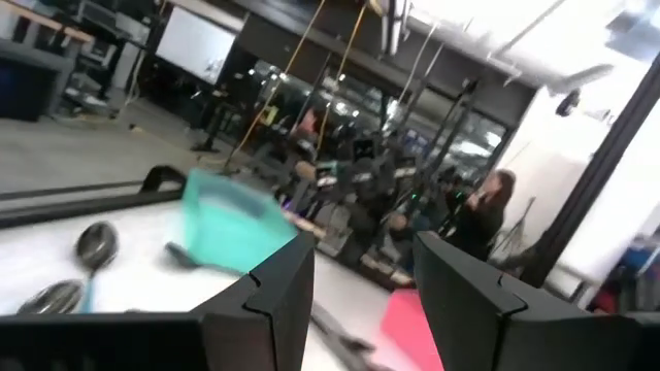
1. is point [548, 111] closer than 5.8 m to the camera
yes
2. Would point [613, 327] be more than 0.08 m from the camera in this shot?
no
3. Distance between point [613, 327] and point [25, 41] please
Answer in m. Leave out the unit.
4.04
4. Of point [79, 183] and point [119, 22], is the latter farther from the camera?
yes
